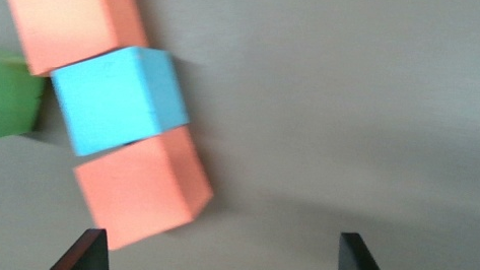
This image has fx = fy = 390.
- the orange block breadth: 60 mm
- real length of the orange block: 84 mm
